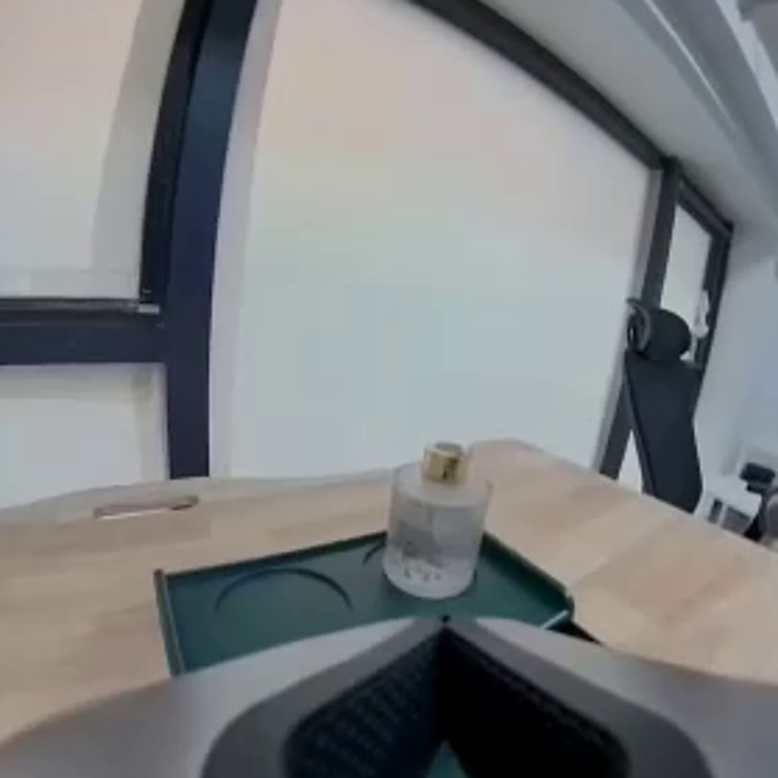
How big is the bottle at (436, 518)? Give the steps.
Physical size ≈ 9.7 cm
Endpoints: (426, 594), (447, 445)
Size in the image = √((447 - 426)² + (594 - 445)²) = 150 px
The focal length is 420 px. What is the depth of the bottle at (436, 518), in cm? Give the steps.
Distance from the camera = focal length · physical size / size in the image = 420 · 9.7 / 150 = 27.2 cm
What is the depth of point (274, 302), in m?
0.789
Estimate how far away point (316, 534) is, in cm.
42.5
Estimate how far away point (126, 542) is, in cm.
34.2
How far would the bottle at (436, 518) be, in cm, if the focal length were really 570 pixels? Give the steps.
Distance from the camera = focal length · physical size / size in the image = 570 · 9.7 / 150 = 36.9 cm
